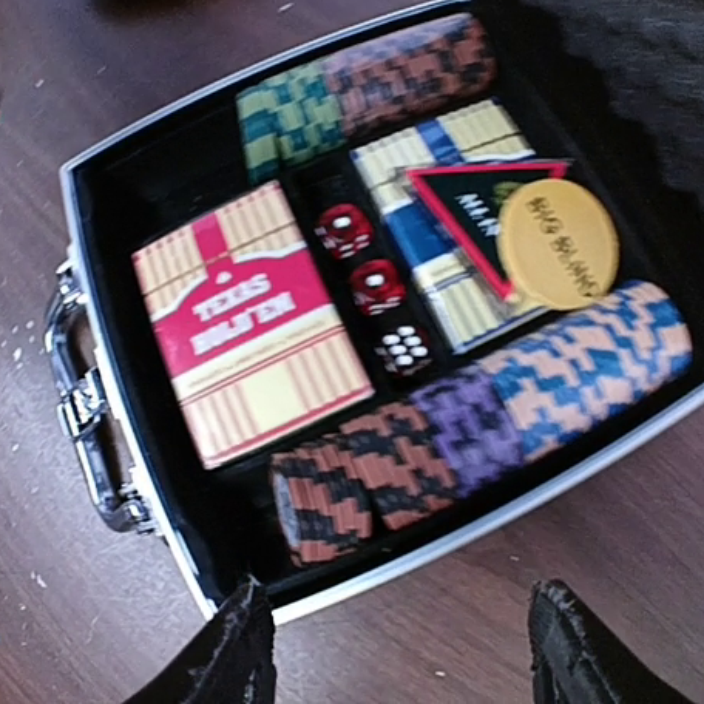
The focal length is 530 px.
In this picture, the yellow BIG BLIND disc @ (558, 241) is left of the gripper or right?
right
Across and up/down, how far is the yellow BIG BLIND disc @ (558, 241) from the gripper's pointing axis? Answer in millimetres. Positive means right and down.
[54, -45]
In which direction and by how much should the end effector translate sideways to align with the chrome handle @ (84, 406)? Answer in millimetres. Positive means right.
-122
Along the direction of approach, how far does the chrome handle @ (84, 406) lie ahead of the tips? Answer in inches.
3.4
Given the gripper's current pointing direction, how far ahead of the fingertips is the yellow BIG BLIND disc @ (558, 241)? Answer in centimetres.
11.0
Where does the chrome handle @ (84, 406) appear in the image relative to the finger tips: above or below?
above
